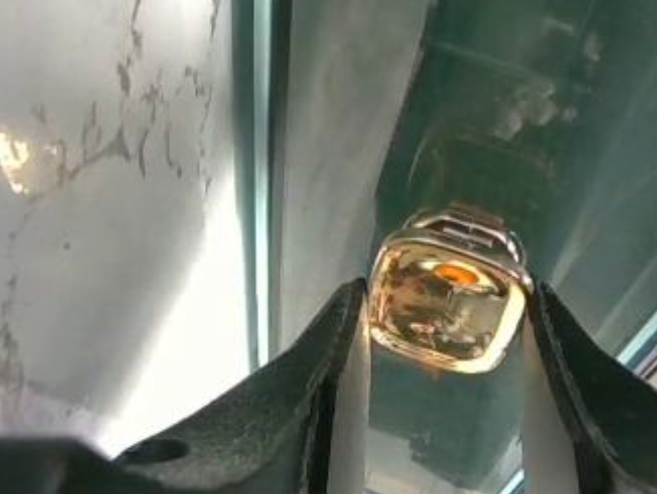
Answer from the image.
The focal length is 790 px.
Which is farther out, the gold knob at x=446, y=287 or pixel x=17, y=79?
gold knob at x=446, y=287
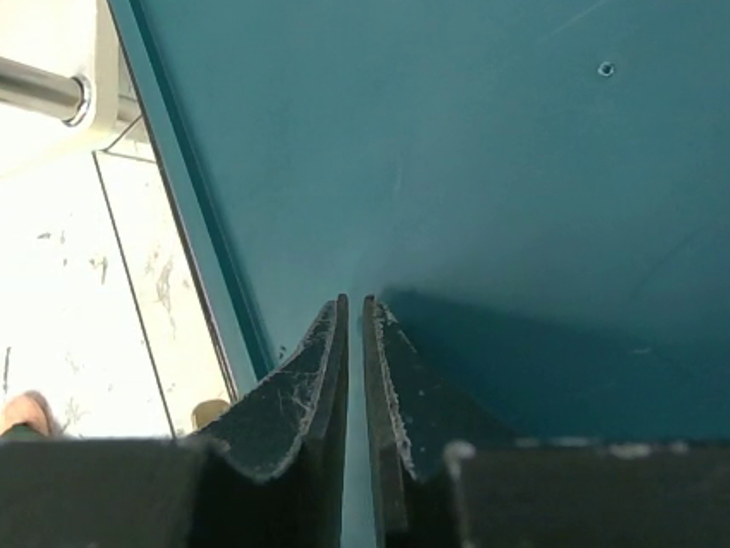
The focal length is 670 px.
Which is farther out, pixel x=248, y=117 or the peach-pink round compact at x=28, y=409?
peach-pink round compact at x=28, y=409
